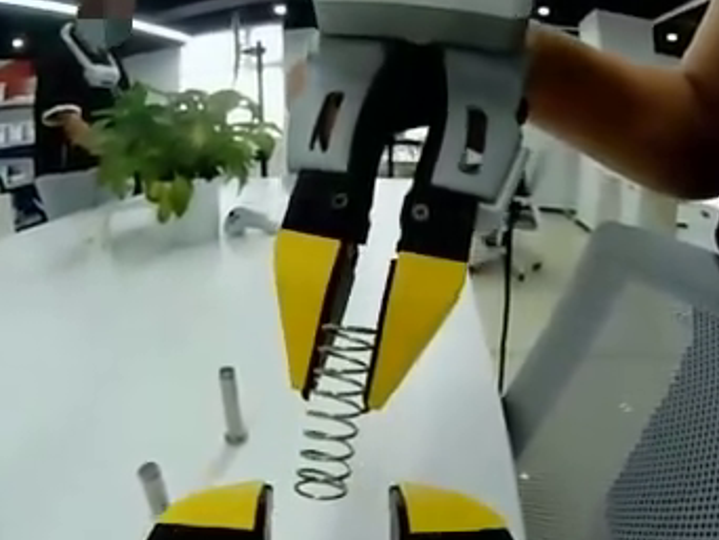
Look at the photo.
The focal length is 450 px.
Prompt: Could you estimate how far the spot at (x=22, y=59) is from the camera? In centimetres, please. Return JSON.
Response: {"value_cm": 349.7}

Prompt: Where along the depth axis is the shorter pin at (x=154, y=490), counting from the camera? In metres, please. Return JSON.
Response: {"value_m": 0.180}

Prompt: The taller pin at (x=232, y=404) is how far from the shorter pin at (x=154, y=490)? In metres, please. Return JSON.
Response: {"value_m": 0.100}

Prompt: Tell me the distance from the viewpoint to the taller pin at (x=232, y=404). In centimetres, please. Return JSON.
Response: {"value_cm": 27.7}

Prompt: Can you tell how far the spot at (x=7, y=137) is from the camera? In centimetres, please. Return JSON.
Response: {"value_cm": 341.8}

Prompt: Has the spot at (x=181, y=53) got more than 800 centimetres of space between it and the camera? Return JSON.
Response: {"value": false}

